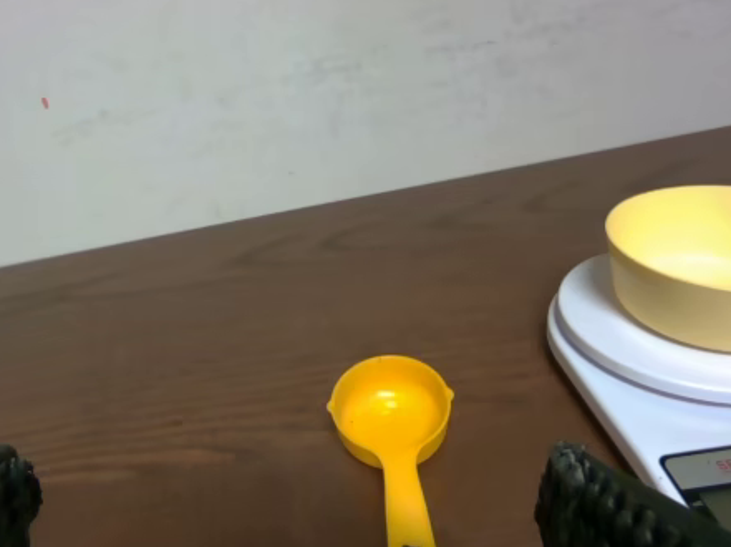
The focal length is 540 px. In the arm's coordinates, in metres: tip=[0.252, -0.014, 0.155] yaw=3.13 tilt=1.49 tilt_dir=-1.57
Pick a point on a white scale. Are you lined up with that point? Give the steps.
White scale: at (637, 360)
Spot straight below the gripper: below the picture
Error right in the picture ≈ 0.164 m
Error up in the picture ≈ 0.159 m
Picture right, in the arm's axes = (cos(yaw), sin(yaw)) = (cos(3.13), sin(3.13)) = (-1.000, 0.012)
Picture up, in the arm's axes = (-sin(yaw), cos(yaw)) = (-0.012, -1.000)
Move = error right × picture right + error up × picture up = 0.164 × (-1.000, 0.012) + 0.159 × (-0.012, -1.000) = (-0.166, -0.157) m
Goal = tip + move = (0.252, -0.014) + (-0.166, -0.157) = (0.086, -0.171) m
Length of the move = √((-0.166)² + (-0.157)²) = 0.228 m
Lined up (within 0.02 m)? 0.228 ≥ 0.02, so no
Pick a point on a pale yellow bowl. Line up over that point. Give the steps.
Pale yellow bowl: at (720, 266)
Spot straight below the gripper: below the picture
Error right in the picture ≈ 0.243 m
Error up in the picture ≈ 0.221 m
Picture right, in the arm's axes = (cos(yaw), sin(yaw)) = (cos(3.13), sin(3.13)) = (-1.000, 0.012)
Picture up, in the arm's axes = (-sin(yaw), cos(yaw)) = (-0.012, -1.000)
Move = error right × picture right + error up × picture up = 0.243 × (-1.000, 0.012) + 0.221 × (-0.012, -1.000) = (-0.246, -0.218) m
Goal = tip + move = (0.252, -0.014) + (-0.246, -0.218) = (0.006, -0.232) m
Length of the move = √((-0.246)² + (-0.218)²) = 0.329 m
Lined up before the move (within 0.02 m)? 0.329 ≥ 0.02, so no
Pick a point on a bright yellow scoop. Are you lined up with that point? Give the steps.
Bright yellow scoop: at (392, 426)
Spot straight below the gripper: below the picture
Error right in the picture ≈ 0.033 m
Error up in the picture ≈ 0.163 m
Picture right, in the arm's axes = (cos(yaw), sin(yaw)) = (cos(3.13), sin(3.13)) = (-1.000, 0.012)
Picture up, in the arm's axes = (-sin(yaw), cos(yaw)) = (-0.012, -1.000)
Move = error right × picture right + error up × picture up = 0.033 × (-1.000, 0.012) + 0.163 × (-0.012, -1.000) = (-0.035, -0.163) m
Goal = tip + move = (0.252, -0.014) + (-0.035, -0.163) = (0.217, -0.177) m
Length of the move = √((-0.035)² + (-0.163)²) = 0.167 m
Lined up (within 0.02 m)? 0.167 ≥ 0.02, so no
